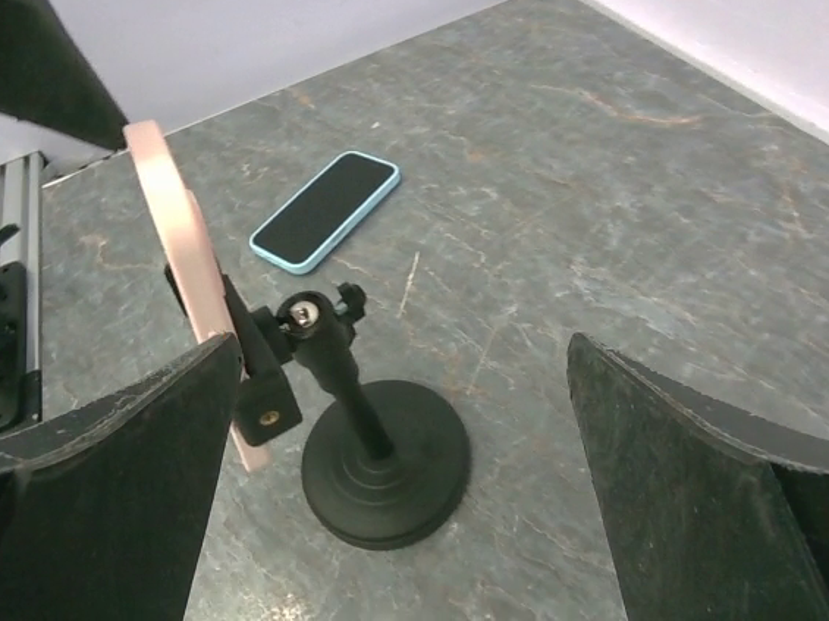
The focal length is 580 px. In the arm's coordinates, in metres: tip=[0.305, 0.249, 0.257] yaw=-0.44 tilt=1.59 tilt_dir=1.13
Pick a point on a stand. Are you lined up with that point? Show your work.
Stand: at (386, 458)
Where the gripper would land if it went straight down: (463, 585)
Offset right in the picture ≈ -0.043 m
Offset up in the picture ≈ 0.071 m
Picture right, in the arm's axes = (cos(yaw), sin(yaw)) = (cos(-0.44), sin(-0.44)) = (0.905, -0.426)
Picture up, in the arm's axes = (-sin(yaw), cos(yaw)) = (0.426, 0.905)
Move = offset right * picture right + offset up * picture up = -0.043 * (0.905, -0.426) + 0.071 * (0.426, 0.905) = (-0.009, 0.083) m
New position = tip + move = (0.305, 0.249) + (-0.009, 0.083) = (0.296, 0.332) m
Distance to move = sqrt((-0.009)^2 + 0.083^2) = 0.083 m
Lined up (within 0.02 m)? 0.083 >= 0.02, so no
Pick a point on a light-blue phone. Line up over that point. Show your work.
Light-blue phone: at (326, 209)
Where the gripper would land if it went straight down: (463, 585)
Offset right in the picture ≈ -0.107 m
Offset up in the picture ≈ 0.320 m
Picture right, in the arm's axes = (cos(yaw), sin(yaw)) = (cos(-0.44), sin(-0.44)) = (0.905, -0.426)
Picture up, in the arm's axes = (-sin(yaw), cos(yaw)) = (0.426, 0.905)
Move = offset right * picture right + offset up * picture up = -0.107 * (0.905, -0.426) + 0.320 * (0.426, 0.905) = (0.039, 0.335) m
New position = tip + move = (0.305, 0.249) + (0.039, 0.335) = (0.344, 0.584) m
Distance to move = sqrt(0.039^2 + 0.335^2) = 0.337 m
Lined up already (within 0.02 m)? 0.337 >= 0.02, so no
